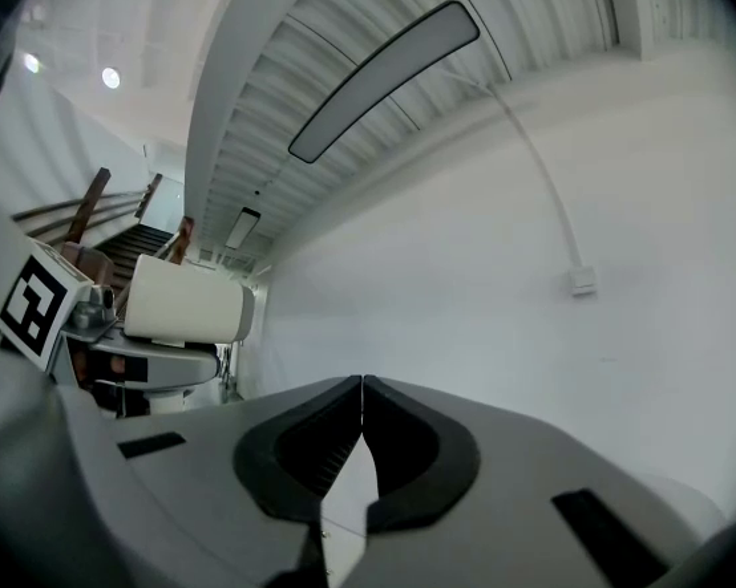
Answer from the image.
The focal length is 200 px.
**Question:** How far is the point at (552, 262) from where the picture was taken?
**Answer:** ~53 cm

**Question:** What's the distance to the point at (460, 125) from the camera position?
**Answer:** ~86 cm

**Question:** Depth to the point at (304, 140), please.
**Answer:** ~90 cm

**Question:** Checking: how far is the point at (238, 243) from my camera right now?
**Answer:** ~239 cm

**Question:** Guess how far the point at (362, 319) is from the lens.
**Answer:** ~115 cm

